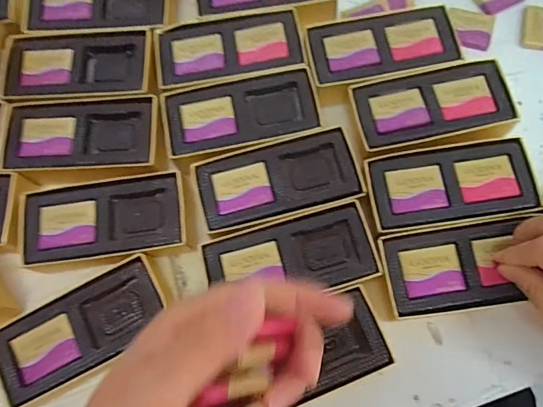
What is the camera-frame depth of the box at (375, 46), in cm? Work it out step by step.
Opposite edges: (310, 59), (453, 31)
Real span parallel to the image plane ~ 11.7 cm
Apparent span = sqrt((453 - 310)**2 + (59 - 31)**2) = 146 px
Focal length ~ 420 px
Distance = focal length * real span / apparent span = 420 * 11.7 / 146 = 33.7 cm
